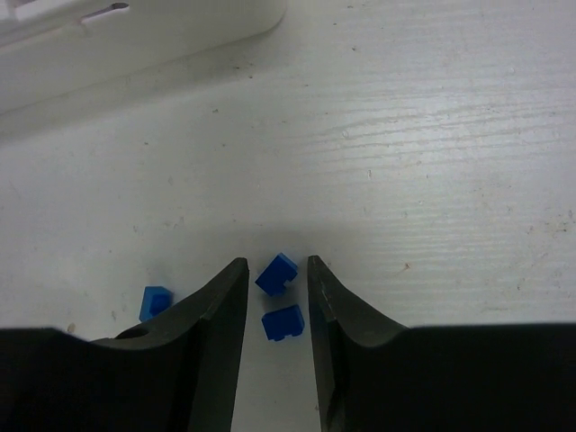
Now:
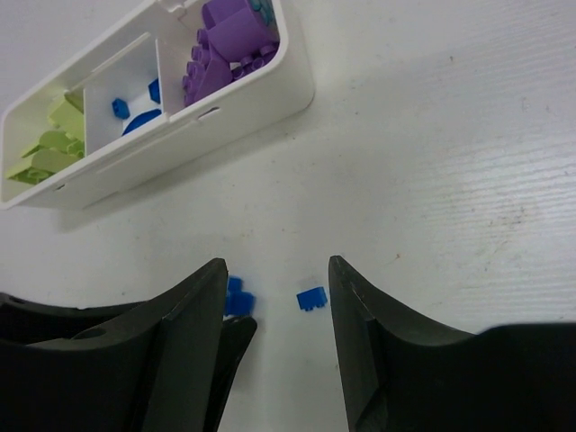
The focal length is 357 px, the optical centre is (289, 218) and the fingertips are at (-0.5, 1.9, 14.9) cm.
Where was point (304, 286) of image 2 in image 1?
[270, 304]
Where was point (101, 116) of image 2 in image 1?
out of view
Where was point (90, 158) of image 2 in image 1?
out of view
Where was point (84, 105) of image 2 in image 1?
out of view
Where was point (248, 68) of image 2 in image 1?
out of view
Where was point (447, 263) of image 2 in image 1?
[471, 277]
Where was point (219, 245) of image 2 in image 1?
[124, 237]
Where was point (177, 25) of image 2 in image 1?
out of view
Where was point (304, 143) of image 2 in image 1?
[268, 87]
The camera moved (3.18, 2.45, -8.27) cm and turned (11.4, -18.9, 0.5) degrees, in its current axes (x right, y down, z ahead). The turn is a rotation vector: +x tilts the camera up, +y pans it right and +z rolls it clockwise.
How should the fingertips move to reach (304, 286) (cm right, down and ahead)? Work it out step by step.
Same point in image 1: (270, 304)
Lens distortion: small
Corrected for the turn = (270, 304) rotated by (-11.4, 18.9, -0.5) degrees = (395, 390)
Disparity in y = 390 − 286 = 104 px
Pixels from centre = 390 − 218 = 172 px
Depth = (focal length × move down − pixels from centre × move ahead) / disparity = (357 × 2.45 − 172 × (-8.27)) / 104 = (874.65 − (-1422.44)) / 104 = 2297.09 / 104 = 22.1 cm
Right of the camera = (x − centre x) × depth / focal length = (304 − 289) × 22.1 / 357 = 0.9 cm
Down from the camera = (y − centre y) × depth / focal length = (286 − 218) × 22.1 / 357 = 4.2 cm
Offset = (right, down, depth) − fingertips = (0.9, 4.2, 22.1) − (-0.5, 1.9, 14.9) = (1.4, 2.3, 7.2) cm
Between the fingers? no
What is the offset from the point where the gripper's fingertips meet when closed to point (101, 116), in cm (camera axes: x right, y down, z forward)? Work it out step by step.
Same point in image 1: out of view, so can't triangulate
Depth by eye ≈ 30.2 cm
Right of the camera ≈ -16.2 cm
Down from the camera ≈ -8.7 cm
Offset = (right, down, depth) − fingertips = (-16.2, -8.7, 30.2) − (-0.5, 1.9, 14.9) = (-15.7, -10.6, 15.3) cm
Between the fingers? no
